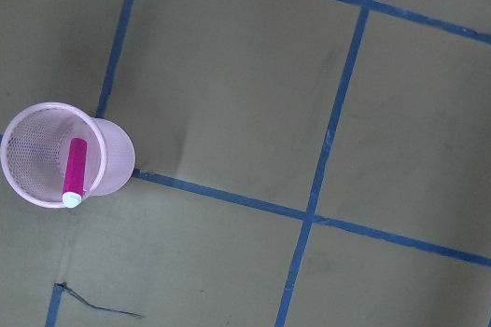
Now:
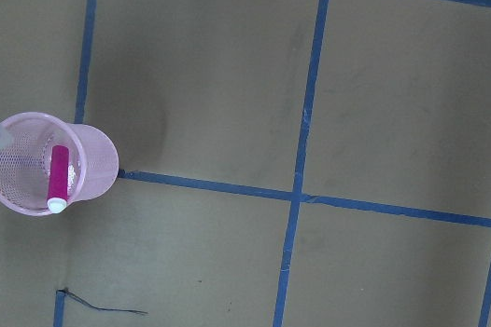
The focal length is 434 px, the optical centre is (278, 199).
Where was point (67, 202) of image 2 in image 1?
[82, 198]
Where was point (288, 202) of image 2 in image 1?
[301, 221]
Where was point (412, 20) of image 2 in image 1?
[444, 55]
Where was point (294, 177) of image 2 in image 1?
[309, 197]
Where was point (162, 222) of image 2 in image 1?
[171, 227]
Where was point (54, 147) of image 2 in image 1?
[73, 139]
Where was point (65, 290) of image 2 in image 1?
[64, 284]
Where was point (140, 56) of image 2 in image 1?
[170, 58]
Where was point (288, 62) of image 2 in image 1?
[317, 83]
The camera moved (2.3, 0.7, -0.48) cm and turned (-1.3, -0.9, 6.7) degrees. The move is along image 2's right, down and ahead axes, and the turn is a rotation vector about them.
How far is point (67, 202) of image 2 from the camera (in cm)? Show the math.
In image 1: (82, 198)
Lens distortion: small
Corrected for the turn = (82, 198) rotated by (1.3, 0.9, -6.7) degrees = (91, 211)
Parallax in x = 91 − 67 = 24 px
Pixels from centre = 91 − 278 = -187 px
Depth = (focal length × move right − pixels from centre × move ahead) / parallax = (434 × 2.3 − (-187) × (-0.48)) / 24 = (998.2 − 89.76) / 24 = 908.44 / 24 = 37.9 cm
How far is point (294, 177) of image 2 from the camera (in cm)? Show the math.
In image 1: (309, 197)
Lens distortion: small
Corrected for the turn = (309, 197) rotated by (1.3, 0.9, -6.7) degrees = (315, 183)
Parallax in x = 315 − 294 = 21 px
Pixels from centre = 315 − 278 = 37 px
Depth = (focal length × move right − pixels from centre × move ahead) / parallax = (434 × 2.3 − 37 × (-0.48)) / 21 = (998.2 − (-17.76)) / 21 = 1015.96 / 21 = 48.4 cm
